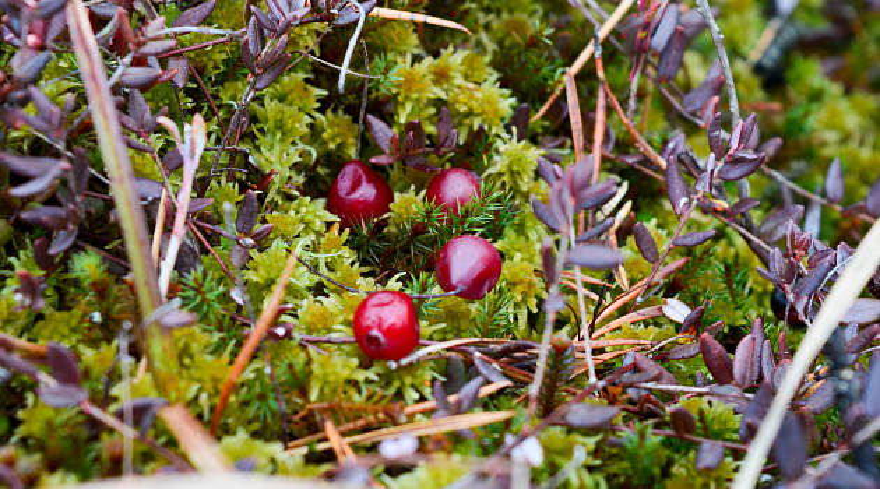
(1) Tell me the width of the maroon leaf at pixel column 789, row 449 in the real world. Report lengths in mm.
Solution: 5 millimeters
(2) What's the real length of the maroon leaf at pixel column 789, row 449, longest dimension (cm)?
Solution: 1.0 centimeters
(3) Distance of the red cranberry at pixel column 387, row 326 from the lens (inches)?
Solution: 5.8 inches
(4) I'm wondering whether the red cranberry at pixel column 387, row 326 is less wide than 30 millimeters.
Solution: yep
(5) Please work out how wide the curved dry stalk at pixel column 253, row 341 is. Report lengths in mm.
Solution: 2 millimeters
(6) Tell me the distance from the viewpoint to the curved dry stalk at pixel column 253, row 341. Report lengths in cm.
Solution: 14.5 centimeters
